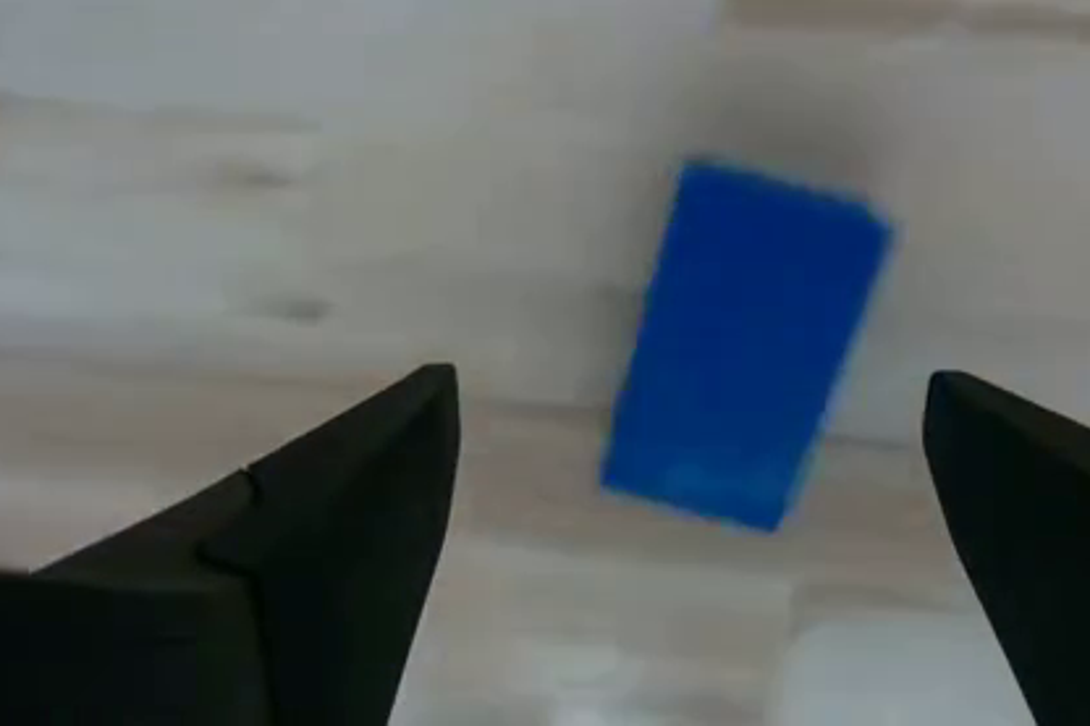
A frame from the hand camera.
For a 0.05 metres opening, is the blue block at x=745, y=339 narrow enough? Reply YES or NO.
YES
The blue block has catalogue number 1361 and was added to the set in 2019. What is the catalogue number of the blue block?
1361
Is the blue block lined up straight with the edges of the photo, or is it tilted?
The blue block is tilted.
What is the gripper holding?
Nothing
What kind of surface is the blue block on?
A pale wood-grain surface
